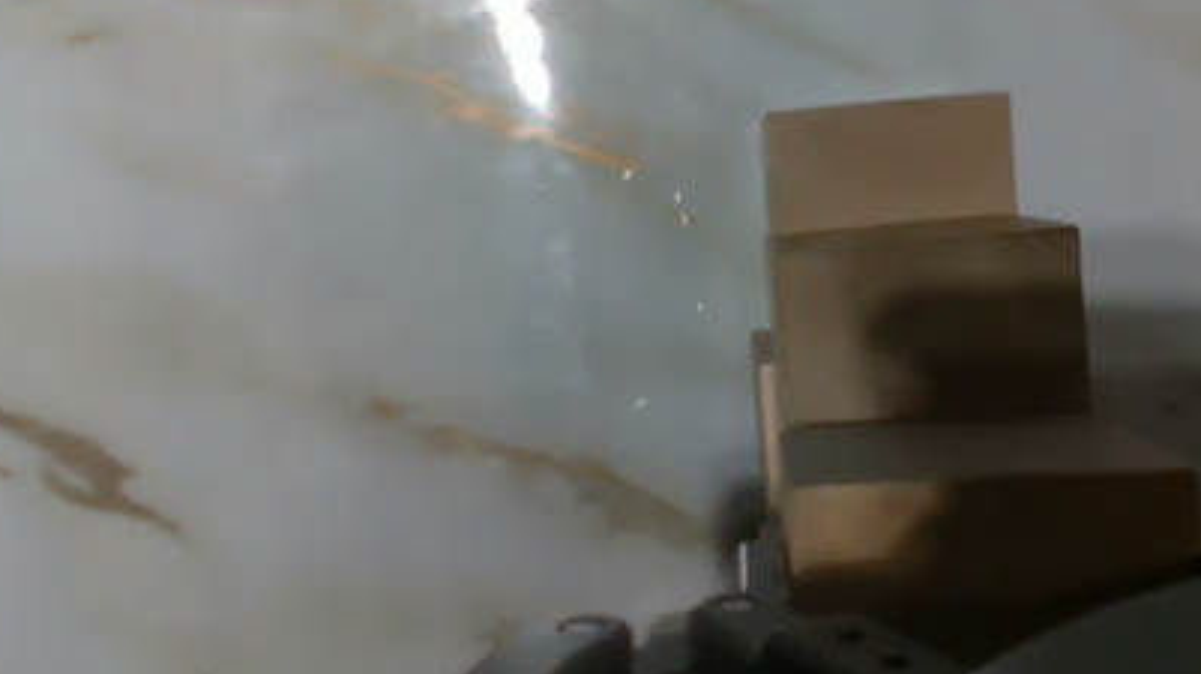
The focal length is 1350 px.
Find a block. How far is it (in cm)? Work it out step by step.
Location: (891, 163)
Opposite edges: (764, 176), (1014, 151)
Span in the image = sqrt((1014 - 764)**2 + (176 - 151)**2) = 251 px
Real span ~ 5.8 cm
Depth = focal length * real span / span in the image = 1350 * 5.8 / 251 = 31.2 cm
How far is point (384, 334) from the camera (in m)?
0.370
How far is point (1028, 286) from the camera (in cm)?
24.5
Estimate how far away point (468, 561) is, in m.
0.374
